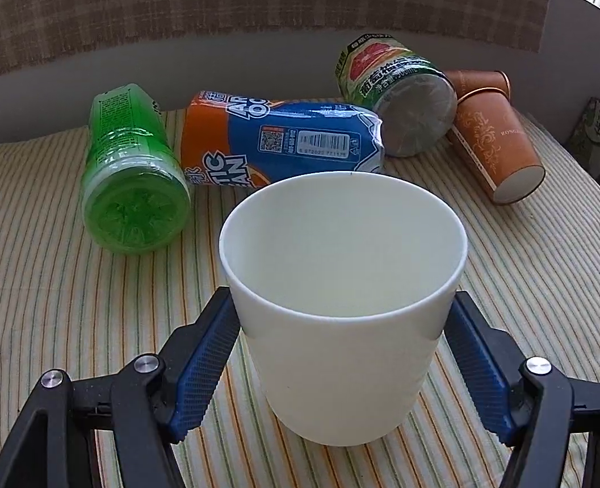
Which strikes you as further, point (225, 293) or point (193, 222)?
point (193, 222)

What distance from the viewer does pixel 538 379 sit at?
63mm

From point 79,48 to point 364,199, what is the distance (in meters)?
0.320

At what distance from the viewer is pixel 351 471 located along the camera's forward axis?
137 millimetres

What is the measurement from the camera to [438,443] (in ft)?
0.475

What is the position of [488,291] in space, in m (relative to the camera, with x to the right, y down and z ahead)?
(0.121, 0.034, 0.203)

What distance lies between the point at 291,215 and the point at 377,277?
0.143 ft

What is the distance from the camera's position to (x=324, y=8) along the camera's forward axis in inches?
11.41

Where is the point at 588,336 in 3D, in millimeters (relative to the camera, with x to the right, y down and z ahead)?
(199, 73, 179)

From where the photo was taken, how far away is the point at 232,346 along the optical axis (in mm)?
109

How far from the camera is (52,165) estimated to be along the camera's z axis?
0.791 feet

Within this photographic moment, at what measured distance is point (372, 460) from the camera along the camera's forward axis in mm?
141

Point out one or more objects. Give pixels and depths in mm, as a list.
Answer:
- green bottle (131, 181): 162 mm
- white cup (344, 300): 150 mm
- green-labelled can (398, 101): 232 mm
- brown paper tube (495, 144): 229 mm

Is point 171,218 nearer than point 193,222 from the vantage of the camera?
Yes

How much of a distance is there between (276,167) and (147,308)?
0.110 meters

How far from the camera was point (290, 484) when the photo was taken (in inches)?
5.20

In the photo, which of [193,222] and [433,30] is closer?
[193,222]

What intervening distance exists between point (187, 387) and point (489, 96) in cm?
29.1
